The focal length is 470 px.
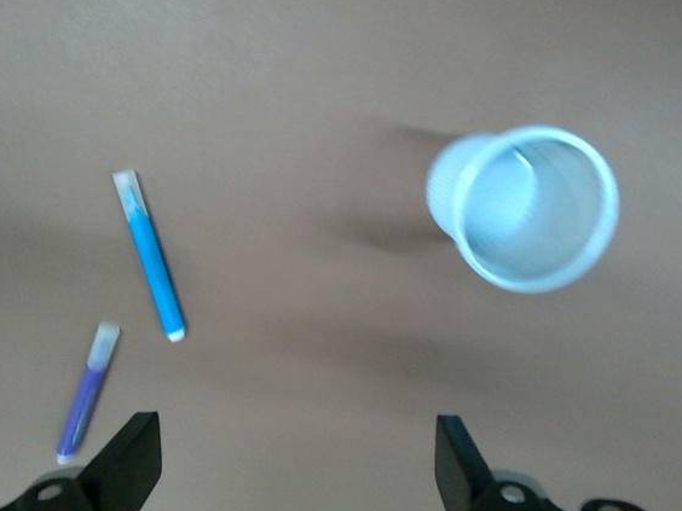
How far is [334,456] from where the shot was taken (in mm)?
409

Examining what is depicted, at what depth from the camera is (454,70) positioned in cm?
32.7

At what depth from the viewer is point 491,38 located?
1.058ft

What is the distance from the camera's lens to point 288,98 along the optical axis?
1.080 ft

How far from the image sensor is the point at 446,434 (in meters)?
0.134

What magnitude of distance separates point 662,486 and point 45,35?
62.2cm

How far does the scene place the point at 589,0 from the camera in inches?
12.53

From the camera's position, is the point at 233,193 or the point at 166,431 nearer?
the point at 233,193

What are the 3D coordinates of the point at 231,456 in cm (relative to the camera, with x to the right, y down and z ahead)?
(-9.6, 17.6, 40.6)

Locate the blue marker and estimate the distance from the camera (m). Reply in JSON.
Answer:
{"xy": [151, 256], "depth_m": 0.348}

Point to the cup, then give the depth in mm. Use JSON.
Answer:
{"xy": [525, 207], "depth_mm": 349}

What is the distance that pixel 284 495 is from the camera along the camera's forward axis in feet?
1.372

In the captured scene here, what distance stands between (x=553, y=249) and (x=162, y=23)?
299 millimetres

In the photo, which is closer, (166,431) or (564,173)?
(564,173)

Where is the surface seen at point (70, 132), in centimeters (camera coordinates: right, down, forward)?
(-19.4, -8.8, 33.1)

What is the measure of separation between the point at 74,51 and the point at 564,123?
349 mm

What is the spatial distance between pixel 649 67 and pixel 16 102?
448 millimetres

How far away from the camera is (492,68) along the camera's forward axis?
0.328 meters

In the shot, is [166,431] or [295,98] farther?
[166,431]
